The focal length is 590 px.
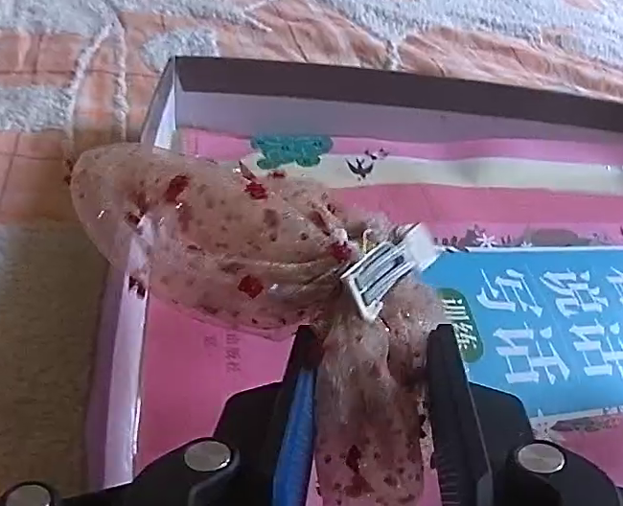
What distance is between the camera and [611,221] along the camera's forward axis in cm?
25.8

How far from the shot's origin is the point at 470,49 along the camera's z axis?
374mm

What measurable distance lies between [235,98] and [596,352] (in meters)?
0.184

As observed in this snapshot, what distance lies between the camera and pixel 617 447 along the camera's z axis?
6.74 inches

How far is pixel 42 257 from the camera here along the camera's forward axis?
0.200 metres

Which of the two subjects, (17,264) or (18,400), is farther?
(17,264)

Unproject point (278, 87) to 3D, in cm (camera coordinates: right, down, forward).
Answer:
(-1.5, -7.3, 25.5)

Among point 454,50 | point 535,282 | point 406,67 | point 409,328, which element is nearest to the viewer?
point 409,328

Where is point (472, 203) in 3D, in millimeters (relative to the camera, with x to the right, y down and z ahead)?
(71, -21, 253)

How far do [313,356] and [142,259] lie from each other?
5.0 centimetres

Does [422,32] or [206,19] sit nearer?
[206,19]

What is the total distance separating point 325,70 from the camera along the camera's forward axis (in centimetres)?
25.4

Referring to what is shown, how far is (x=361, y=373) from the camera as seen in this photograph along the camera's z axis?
0.110 metres

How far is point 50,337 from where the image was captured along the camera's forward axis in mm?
178

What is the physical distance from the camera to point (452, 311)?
0.204m

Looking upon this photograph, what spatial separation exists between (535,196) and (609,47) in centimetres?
25.3

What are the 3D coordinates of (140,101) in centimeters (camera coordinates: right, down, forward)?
(-8.5, -7.3, 27.5)

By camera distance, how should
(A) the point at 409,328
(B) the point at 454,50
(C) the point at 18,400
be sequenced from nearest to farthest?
(A) the point at 409,328, (C) the point at 18,400, (B) the point at 454,50

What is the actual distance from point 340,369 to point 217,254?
0.040 m

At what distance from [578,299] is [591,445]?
0.066 meters

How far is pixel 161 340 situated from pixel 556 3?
488 millimetres

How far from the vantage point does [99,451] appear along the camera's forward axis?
123 mm

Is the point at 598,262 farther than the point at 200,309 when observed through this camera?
Yes
